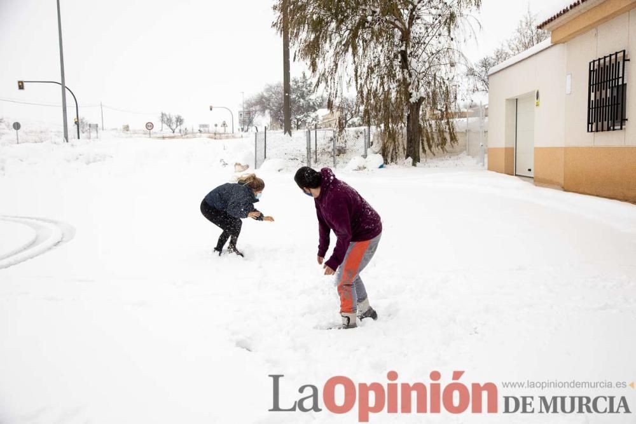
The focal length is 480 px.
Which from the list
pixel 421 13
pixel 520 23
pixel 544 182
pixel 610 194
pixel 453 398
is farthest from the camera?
pixel 520 23

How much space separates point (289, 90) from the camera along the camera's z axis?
73.5 feet

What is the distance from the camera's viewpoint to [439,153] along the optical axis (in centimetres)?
2209

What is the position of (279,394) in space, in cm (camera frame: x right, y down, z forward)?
(-24, 115, 302)

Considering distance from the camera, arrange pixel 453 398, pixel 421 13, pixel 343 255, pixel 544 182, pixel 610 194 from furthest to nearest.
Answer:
pixel 421 13
pixel 544 182
pixel 610 194
pixel 343 255
pixel 453 398

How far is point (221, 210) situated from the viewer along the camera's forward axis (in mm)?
6453

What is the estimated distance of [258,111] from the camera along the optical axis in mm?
58969

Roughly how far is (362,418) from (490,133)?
608 inches

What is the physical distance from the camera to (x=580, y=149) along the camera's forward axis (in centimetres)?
1072

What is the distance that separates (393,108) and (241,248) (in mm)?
12194

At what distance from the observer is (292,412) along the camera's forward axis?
2.84 meters

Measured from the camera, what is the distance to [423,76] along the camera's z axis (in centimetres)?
1778

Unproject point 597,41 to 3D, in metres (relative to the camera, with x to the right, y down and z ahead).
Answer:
(5.83, -3.56, 9.98)

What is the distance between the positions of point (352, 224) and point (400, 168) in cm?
1459

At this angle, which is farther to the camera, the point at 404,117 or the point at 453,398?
the point at 404,117

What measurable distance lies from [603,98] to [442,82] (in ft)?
28.0

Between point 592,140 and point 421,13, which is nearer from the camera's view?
point 592,140

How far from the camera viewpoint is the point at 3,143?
25.2 metres

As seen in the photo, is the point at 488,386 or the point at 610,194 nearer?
the point at 488,386

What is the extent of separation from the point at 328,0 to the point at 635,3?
10789 mm

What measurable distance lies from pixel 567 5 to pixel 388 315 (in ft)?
29.9

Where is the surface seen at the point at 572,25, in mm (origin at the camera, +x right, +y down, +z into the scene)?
(5539, -4062, 10430)

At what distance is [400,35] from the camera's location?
17531 millimetres
